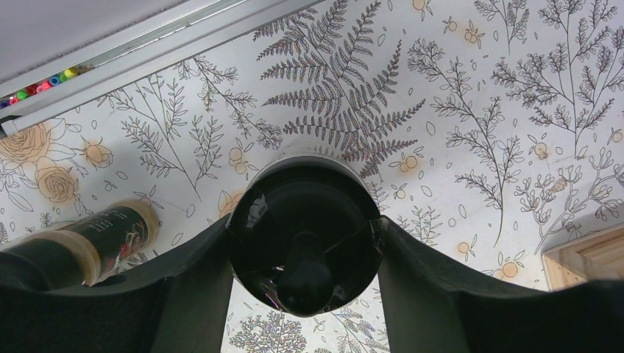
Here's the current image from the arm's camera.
How far is point (68,56) from me, looking through this camera in millimeters? No need to be exact. Digits only.
230

Depth estimate for point (297,305), please. In millimeters, please. No need to be exact. Digits only.
89

distance from point (484,223) to point (251,91) in millimeters? No need to be exact. Digits only.
195

How far back from the lens is point (251,91) in millimeters? No need to be exact. Digits only.
217

What's the range from the camera to point (360,283) in millimeters? No need to be exact. Digits only.
121

Tell me the distance from the viewpoint to point (484,223). In millimeters, please. No need to be exact. Digits only.
234

Is point (455,140) nearer than 500 millimetres to the camera or not? True or false?
true

